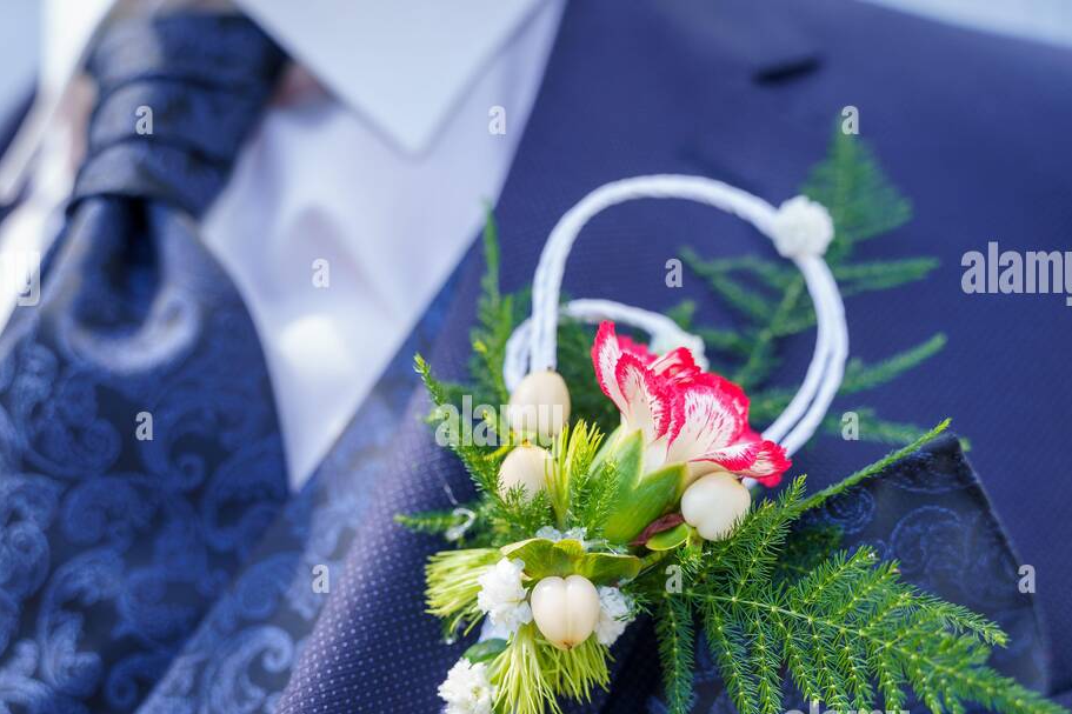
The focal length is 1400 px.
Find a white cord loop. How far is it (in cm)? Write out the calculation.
Pixel: (776, 224)
Edge pixels: (538, 272), (844, 309)
Size in pixels = sqrt((844 - 538)^2 + (309 - 272)^2) = 308 px
Real size: about 5.8 cm
Distance = focal length * real size / size in pixels = 1400 * 5.8 / 308 = 26.4 cm
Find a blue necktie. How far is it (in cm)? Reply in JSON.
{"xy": [114, 438], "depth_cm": 31.5}
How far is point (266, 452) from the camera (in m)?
0.318
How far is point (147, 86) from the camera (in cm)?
34.2
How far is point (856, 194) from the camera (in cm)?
29.8
